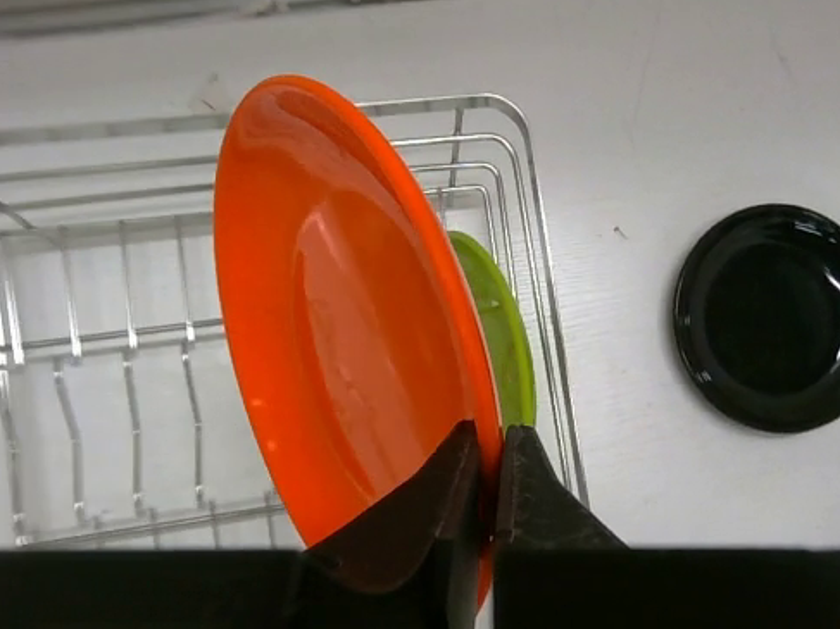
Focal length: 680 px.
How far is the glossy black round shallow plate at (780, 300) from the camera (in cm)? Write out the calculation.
True size ≈ 14.9 cm
Edges: (779, 205), (779, 431)
Size in the image = 431 - 205 = 226 px
Depth = focal length × true size / size in the image = 680 × 14.9 / 226 = 44.8 cm
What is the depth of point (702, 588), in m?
0.032
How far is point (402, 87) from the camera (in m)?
0.428
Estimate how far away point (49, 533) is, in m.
0.385
